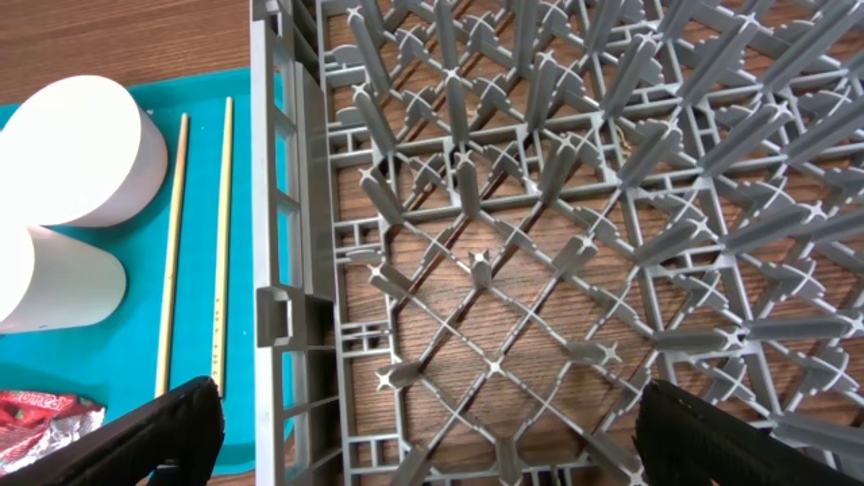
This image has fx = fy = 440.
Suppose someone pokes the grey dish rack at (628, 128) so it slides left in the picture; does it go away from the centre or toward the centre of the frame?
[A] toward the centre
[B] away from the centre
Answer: A
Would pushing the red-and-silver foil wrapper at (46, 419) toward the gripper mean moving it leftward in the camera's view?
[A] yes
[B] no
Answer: B
